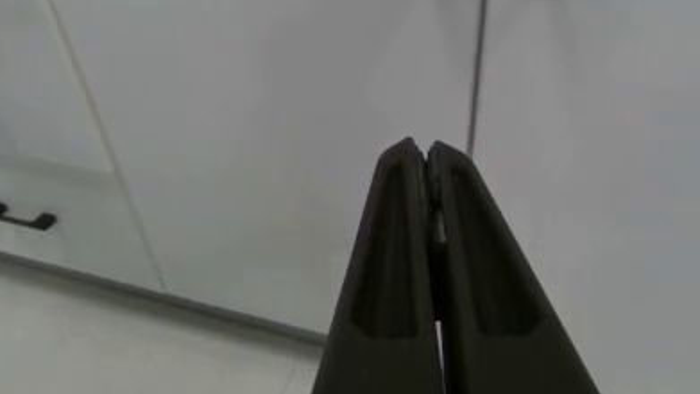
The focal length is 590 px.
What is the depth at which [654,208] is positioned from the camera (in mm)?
472

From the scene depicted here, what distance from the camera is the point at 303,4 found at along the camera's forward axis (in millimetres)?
463

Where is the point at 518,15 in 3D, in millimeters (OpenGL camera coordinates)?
(119, 127, -399)

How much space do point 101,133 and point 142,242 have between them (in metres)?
0.17

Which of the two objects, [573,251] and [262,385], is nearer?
[573,251]

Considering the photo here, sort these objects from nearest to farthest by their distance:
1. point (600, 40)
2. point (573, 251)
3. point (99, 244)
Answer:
point (600, 40)
point (573, 251)
point (99, 244)

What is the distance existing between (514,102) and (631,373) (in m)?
0.36

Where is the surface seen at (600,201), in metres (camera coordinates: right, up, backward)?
(0.214, -0.004, -0.484)

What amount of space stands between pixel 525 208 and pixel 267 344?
475mm

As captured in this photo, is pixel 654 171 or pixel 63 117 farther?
pixel 63 117

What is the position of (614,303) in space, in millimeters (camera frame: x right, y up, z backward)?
(260, -105, -558)

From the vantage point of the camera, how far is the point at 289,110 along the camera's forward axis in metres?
0.54

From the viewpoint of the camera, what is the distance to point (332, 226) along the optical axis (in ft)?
2.05

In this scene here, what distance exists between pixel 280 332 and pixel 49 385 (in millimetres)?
320

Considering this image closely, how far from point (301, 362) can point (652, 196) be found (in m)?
0.53

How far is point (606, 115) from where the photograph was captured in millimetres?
429

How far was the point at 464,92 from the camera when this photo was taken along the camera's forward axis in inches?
18.04

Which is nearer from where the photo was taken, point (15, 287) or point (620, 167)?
point (620, 167)

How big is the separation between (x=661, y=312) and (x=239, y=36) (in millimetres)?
468

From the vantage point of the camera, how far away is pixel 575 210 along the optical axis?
0.50 meters

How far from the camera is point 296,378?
2.633ft

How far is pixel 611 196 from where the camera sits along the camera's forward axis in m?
0.48

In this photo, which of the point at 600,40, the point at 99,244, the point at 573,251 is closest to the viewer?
the point at 600,40
